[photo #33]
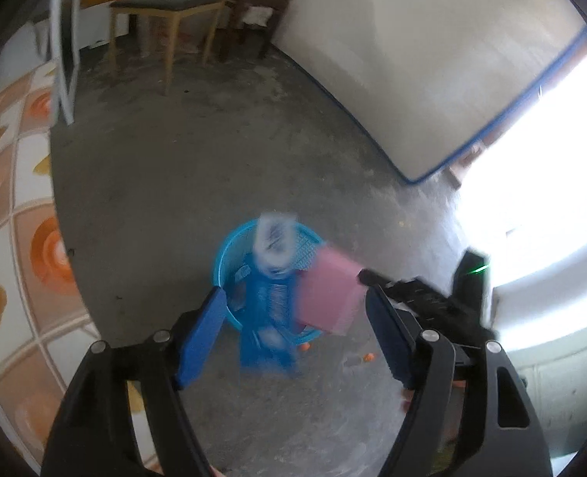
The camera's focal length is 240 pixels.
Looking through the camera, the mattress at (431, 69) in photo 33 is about 731 millimeters away.
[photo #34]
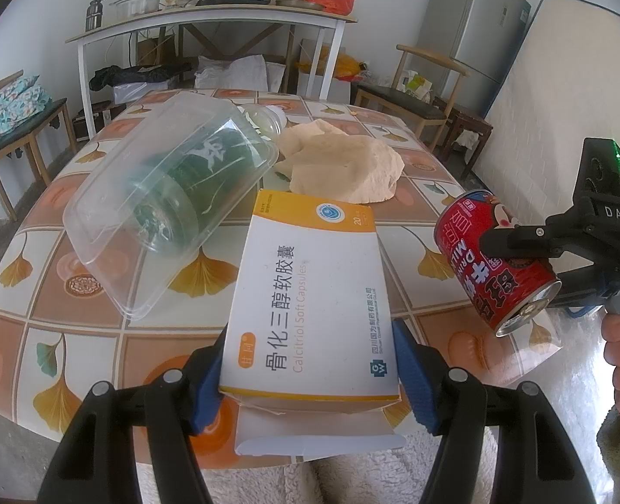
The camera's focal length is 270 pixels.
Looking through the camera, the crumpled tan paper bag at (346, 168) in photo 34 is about 268 millimeters away.
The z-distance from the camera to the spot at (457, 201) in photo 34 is 176 millimeters.
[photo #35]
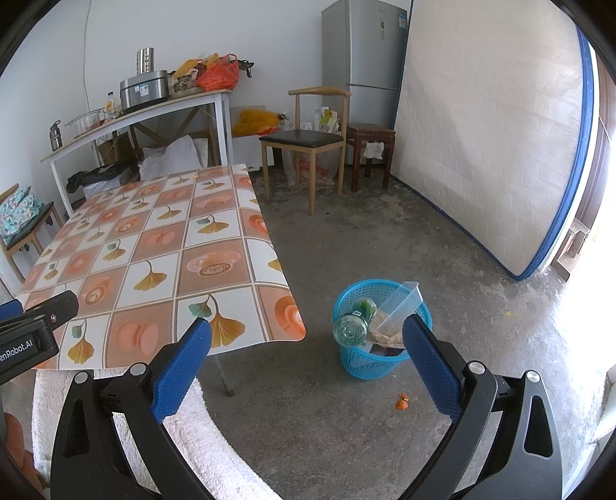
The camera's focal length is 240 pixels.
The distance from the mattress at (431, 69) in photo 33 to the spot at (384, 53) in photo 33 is 251 millimeters.
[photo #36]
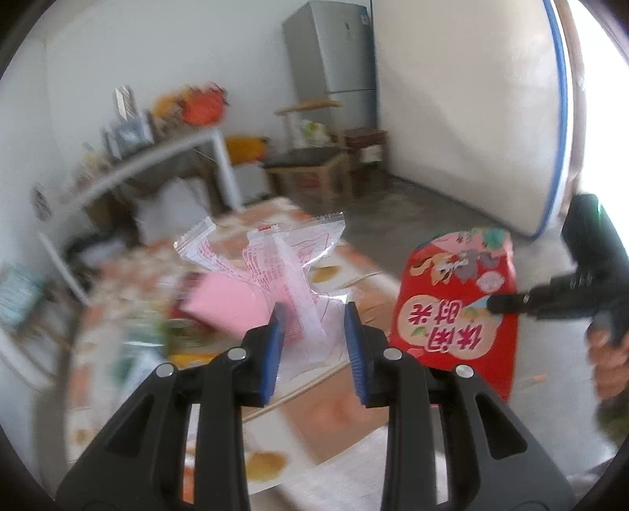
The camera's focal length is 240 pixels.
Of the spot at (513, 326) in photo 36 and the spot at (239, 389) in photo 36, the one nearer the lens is the spot at (239, 389) in photo 36.
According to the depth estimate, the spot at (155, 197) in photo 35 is 496 millimeters from the camera.
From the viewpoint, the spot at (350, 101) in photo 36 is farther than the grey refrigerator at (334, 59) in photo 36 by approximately 259 millimeters.
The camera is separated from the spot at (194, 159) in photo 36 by 1912 millimeters.
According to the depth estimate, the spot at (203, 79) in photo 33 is 875 millimeters from the camera.
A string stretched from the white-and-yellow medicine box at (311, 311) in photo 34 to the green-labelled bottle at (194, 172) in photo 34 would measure 113 millimeters.
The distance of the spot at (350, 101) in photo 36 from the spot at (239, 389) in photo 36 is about 2150 millimeters.
